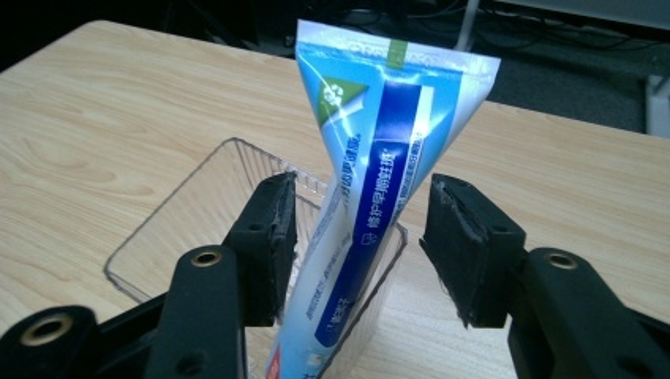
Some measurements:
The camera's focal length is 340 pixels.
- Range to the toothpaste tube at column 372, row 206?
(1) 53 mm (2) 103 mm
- 2
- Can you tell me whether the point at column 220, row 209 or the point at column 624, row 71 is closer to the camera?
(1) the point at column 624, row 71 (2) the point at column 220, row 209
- 2
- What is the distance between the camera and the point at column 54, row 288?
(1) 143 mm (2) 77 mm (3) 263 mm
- 3
